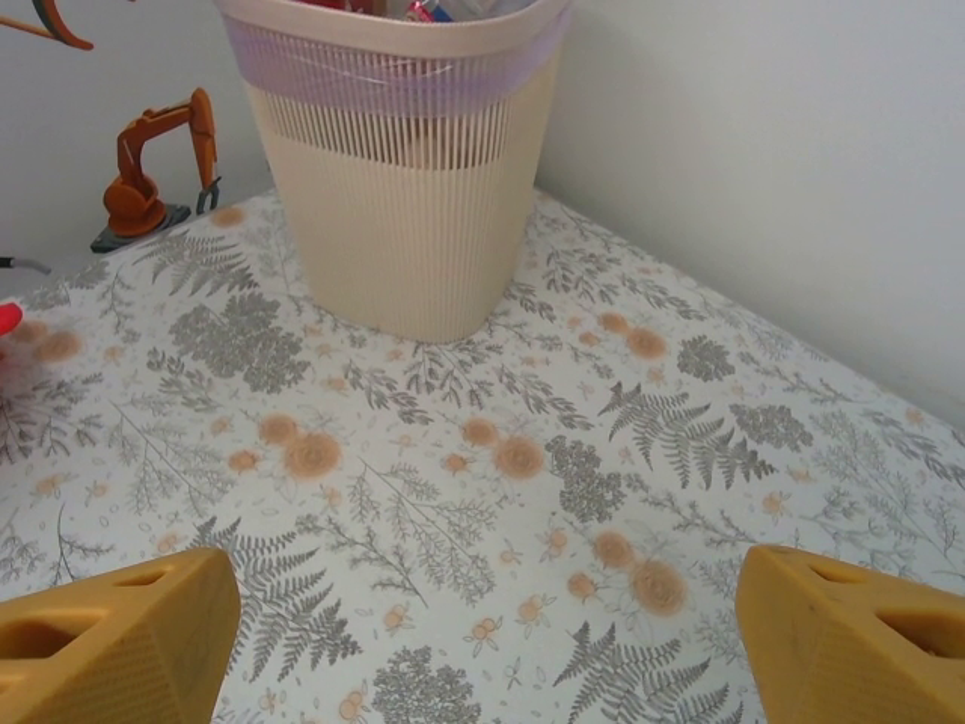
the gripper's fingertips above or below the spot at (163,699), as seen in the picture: above
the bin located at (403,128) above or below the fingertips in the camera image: above
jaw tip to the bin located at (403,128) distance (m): 0.38
